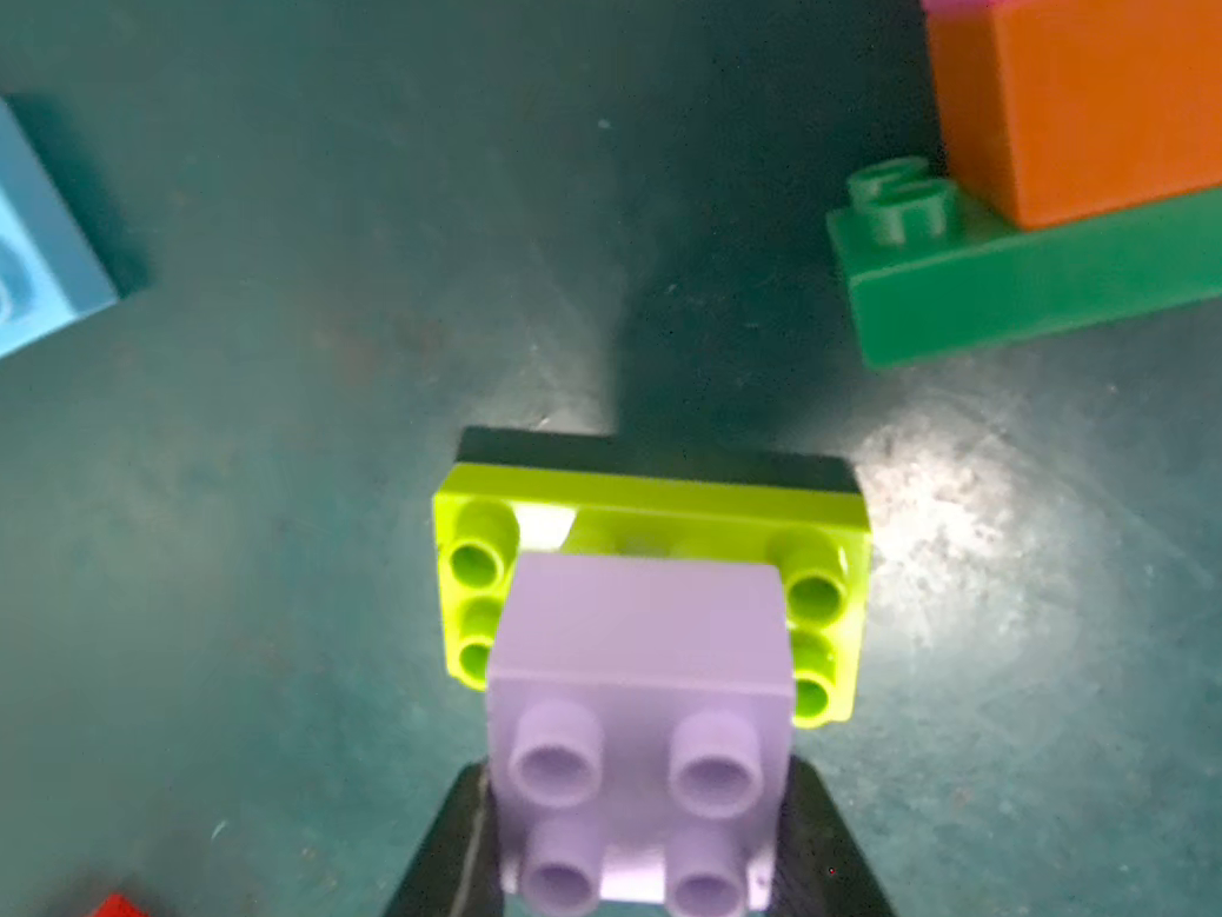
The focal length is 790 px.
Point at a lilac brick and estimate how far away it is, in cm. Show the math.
Location: (641, 663)
Endpoints: (489, 734), (790, 750)
Size in the image = sqrt((790 - 489)**2 + (750 - 734)**2) = 301 px
Actual size ~ 3.2 cm
Depth = focal length * actual size / size in the image = 790 * 3.2 / 301 = 8.4 cm
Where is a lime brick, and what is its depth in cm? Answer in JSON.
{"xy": [507, 511], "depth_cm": 11.3}
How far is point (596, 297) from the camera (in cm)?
11.6
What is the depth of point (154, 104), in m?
0.118
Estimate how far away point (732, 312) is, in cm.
11.4
